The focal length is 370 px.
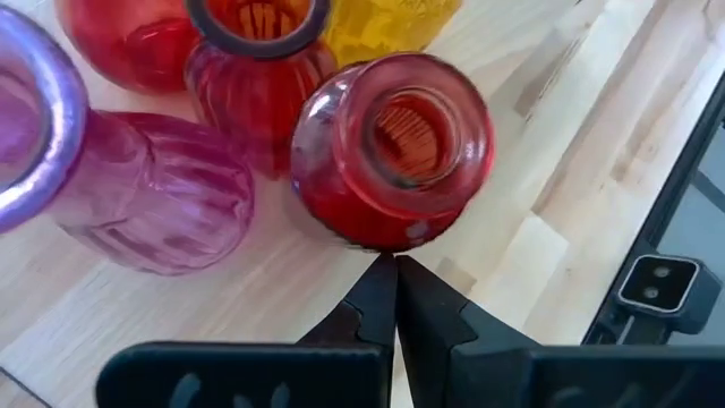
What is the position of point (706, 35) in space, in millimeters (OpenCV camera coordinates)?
(321, -161, 342)

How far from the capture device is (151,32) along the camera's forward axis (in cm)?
14.9

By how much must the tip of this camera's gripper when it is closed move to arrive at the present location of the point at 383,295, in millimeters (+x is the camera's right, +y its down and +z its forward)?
(-6, 0, -32)

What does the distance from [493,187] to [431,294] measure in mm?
219

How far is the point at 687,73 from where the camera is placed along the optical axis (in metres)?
0.333

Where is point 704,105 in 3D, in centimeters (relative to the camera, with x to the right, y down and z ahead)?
(31.4, -9.3, 33.6)

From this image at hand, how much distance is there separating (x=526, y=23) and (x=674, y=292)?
229mm

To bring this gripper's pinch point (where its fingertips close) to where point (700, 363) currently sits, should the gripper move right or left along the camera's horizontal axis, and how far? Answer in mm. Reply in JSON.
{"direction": "right", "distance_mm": 22}

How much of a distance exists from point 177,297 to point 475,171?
16.1 centimetres

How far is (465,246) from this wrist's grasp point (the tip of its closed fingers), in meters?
0.172

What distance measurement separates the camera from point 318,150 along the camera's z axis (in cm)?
9.2

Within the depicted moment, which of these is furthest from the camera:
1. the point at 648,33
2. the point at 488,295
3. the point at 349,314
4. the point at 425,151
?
the point at 648,33

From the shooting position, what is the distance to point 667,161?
32.1cm

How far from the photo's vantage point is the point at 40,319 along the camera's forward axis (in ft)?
0.553

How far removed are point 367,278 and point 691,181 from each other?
0.378m

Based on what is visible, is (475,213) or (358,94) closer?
(358,94)

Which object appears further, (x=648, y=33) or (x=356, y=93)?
(x=648, y=33)

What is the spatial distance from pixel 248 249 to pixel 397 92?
0.135m

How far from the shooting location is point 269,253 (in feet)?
0.650

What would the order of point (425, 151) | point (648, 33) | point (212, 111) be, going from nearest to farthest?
point (425, 151), point (212, 111), point (648, 33)

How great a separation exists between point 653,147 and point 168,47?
37.4cm

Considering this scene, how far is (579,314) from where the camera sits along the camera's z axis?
289 millimetres

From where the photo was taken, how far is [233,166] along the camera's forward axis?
0.152m

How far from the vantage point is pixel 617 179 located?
0.307 metres

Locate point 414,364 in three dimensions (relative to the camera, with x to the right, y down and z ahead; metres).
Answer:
(0.011, 0.035, 0.082)

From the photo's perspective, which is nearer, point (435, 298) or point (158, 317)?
point (435, 298)

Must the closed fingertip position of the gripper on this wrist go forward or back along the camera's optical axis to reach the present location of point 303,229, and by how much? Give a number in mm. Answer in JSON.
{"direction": "forward", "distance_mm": 98}
